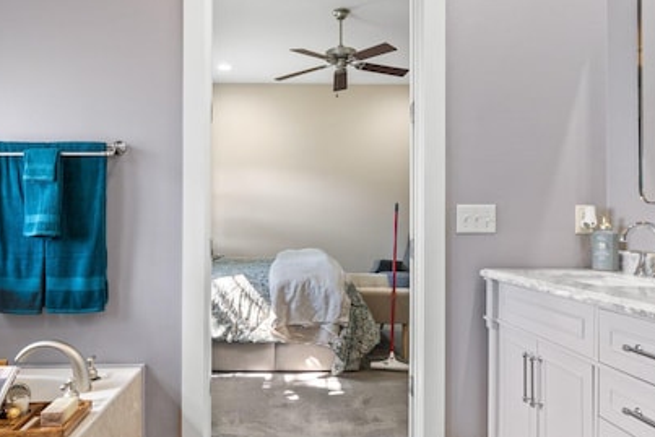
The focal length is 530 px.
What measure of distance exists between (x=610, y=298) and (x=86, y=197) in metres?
1.87

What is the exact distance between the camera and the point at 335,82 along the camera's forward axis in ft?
15.8

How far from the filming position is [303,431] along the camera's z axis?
2.63m

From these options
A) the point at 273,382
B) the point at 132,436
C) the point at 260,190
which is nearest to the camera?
the point at 132,436

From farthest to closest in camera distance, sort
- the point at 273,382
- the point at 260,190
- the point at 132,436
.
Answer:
the point at 260,190 > the point at 273,382 > the point at 132,436

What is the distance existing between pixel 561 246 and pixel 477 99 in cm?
71

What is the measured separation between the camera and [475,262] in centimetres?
227

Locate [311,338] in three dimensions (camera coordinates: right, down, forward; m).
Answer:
(-0.12, 0.83, 3.64)

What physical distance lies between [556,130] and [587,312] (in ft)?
3.29

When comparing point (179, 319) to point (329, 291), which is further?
point (329, 291)

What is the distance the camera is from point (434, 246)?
7.31ft

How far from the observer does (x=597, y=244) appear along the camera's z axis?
86.7 inches

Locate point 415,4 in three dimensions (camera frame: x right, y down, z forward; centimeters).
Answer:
(36, -91, 232)

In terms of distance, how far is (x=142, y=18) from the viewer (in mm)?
2170

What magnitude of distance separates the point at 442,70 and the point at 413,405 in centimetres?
142

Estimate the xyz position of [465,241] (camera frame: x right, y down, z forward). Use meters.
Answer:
(0.57, 0.10, 2.26)

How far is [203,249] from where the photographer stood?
7.08ft

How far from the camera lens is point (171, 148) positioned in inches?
85.2

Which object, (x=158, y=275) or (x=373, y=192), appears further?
(x=373, y=192)

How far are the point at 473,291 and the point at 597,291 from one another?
74cm

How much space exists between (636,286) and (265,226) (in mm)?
5307

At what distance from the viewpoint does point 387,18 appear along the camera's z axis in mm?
4689

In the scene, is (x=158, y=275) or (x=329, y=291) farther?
(x=329, y=291)
